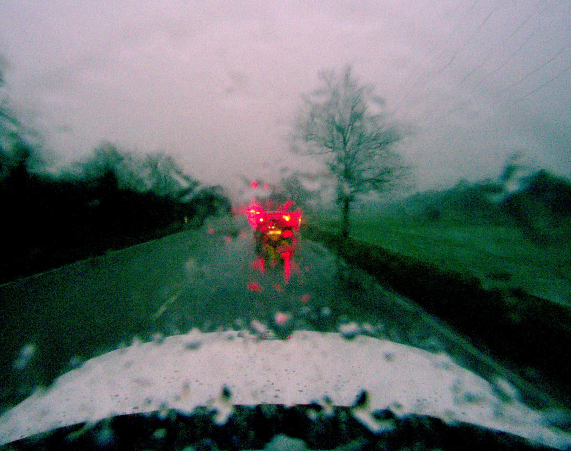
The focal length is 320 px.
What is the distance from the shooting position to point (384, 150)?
2368cm

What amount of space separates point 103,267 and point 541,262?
33.2 m

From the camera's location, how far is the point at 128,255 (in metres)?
10.6

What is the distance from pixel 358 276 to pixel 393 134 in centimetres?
1949

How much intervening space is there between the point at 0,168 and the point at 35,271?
7.81 m

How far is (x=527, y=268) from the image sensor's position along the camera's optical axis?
86.0ft

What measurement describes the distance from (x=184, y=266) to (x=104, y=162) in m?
17.9

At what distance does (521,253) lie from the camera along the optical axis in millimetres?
34333

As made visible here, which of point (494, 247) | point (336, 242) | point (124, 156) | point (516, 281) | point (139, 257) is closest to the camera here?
point (139, 257)

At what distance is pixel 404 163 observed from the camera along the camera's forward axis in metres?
28.3

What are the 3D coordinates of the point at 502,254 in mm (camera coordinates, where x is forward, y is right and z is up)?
(34043, 21329, -2694)

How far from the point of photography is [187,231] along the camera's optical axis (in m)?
23.3

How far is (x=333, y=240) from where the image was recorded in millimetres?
15368

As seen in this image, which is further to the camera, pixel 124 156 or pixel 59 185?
pixel 124 156

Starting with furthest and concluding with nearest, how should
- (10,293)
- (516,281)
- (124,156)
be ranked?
(124,156)
(516,281)
(10,293)

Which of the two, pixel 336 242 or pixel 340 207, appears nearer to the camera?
pixel 336 242

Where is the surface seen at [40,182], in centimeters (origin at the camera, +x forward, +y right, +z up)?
(1446, -1172, 202)

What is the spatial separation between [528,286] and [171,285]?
20.6 m

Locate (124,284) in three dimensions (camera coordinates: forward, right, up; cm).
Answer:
(657, -337, -121)

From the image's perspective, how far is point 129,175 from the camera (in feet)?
94.2

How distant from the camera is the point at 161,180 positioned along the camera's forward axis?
32907 millimetres

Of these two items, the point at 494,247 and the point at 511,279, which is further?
the point at 494,247

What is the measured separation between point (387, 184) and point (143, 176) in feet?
70.5
